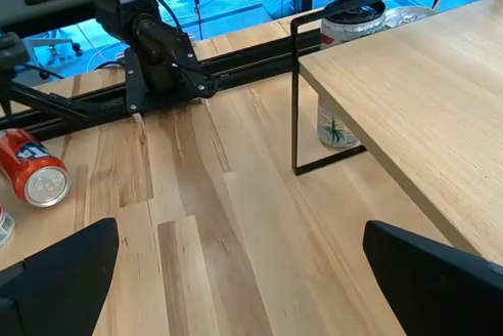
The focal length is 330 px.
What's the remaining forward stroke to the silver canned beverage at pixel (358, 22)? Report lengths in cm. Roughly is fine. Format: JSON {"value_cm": 23}
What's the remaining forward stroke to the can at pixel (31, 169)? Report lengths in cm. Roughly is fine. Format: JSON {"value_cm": 27}
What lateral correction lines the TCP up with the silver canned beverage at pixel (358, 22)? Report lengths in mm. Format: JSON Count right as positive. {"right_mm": 114}
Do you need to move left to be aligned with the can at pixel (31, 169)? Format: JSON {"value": true}
